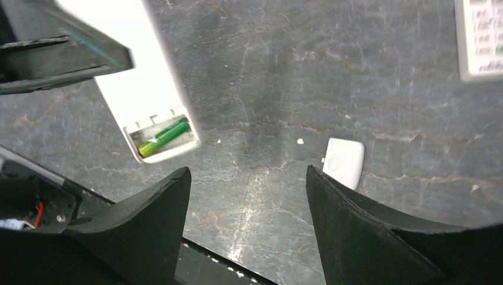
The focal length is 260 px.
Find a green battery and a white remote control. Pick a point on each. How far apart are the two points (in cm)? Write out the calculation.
Green battery: at (147, 148), depth ≈ 19.2 cm
White remote control: at (479, 13), depth ≈ 22.4 cm
Gap across the image ≈ 30.2 cm
Depth gap = 22.4 − 19.2 = 3.2 cm
Distance = √(gap across the image² + depth gap²) = √(30.2² + 3.2²) = 30.4 cm
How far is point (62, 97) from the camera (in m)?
0.428
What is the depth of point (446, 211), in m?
0.226
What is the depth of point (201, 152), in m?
0.320
